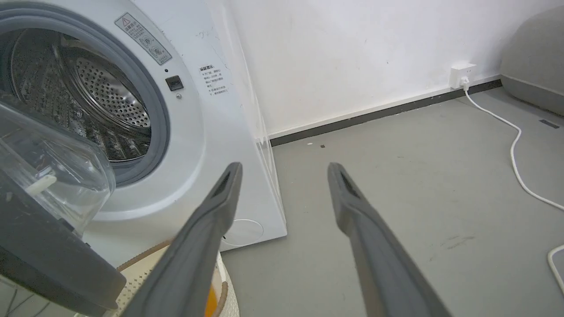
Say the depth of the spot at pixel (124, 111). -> 74.0 cm
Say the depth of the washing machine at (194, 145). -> 42.6 cm
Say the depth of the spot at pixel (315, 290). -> 49.6 cm
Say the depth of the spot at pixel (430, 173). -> 68.7 cm
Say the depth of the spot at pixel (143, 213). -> 49.0 cm
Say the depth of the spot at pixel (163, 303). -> 5.2 cm
